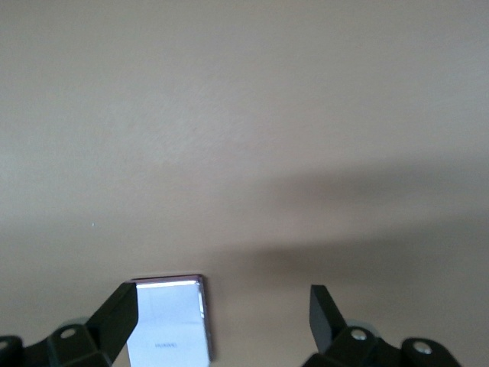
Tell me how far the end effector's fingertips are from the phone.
136mm.
